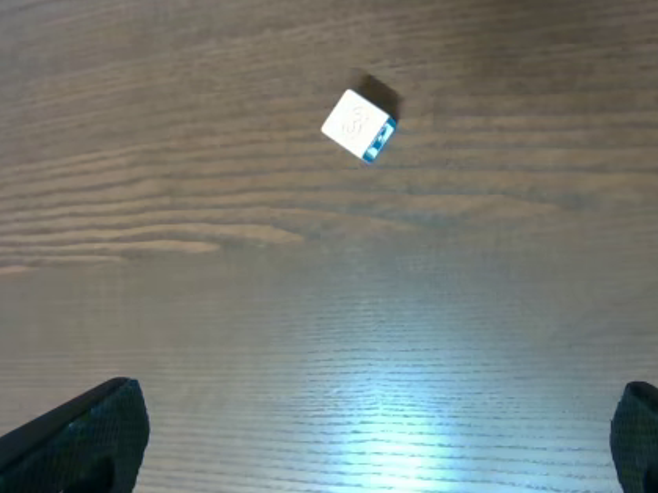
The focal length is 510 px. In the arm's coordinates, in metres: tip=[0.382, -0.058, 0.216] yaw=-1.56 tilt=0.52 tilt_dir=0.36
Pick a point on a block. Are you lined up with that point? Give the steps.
Block: pixel (358, 126)
Going straight down, the gripper lands at: (442, 293)
Error right in the picture ≈ -0.047 m
Error up in the picture ≈ 0.099 m
Picture right, in the arm's axes = (cos(yaw), sin(yaw)) = (cos(-1.56), sin(-1.56)) = (0.011, -1.000)
Picture up, in the arm's axes = (-sin(yaw), cos(yaw)) = (1.000, 0.011)
Move = error right × picture right + error up × picture up = -0.047 × (0.011, -1.000) + 0.099 × (1.000, 0.011) = (0.098, 0.048) m
Target = tip + move = (0.382, -0.058) + (0.098, 0.048) = (0.480, -0.010) m
Distance to move = √(0.098² + 0.048²) = 0.109 m
Lined up (within 0.02 m)? 0.109 ≥ 0.02, so no
